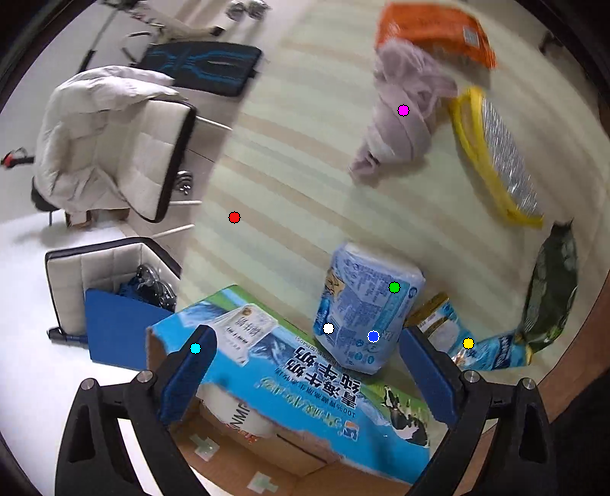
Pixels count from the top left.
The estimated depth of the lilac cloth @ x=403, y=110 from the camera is 102 millimeters.
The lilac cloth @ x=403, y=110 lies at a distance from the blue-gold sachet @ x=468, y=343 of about 182 millimeters.
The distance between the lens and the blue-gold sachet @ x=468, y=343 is 154 millimeters.
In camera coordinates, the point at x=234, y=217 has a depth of 201 millimeters.
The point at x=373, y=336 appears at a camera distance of 147 millimeters.
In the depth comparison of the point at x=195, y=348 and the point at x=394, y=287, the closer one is the point at x=195, y=348.
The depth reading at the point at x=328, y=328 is 162 millimeters.
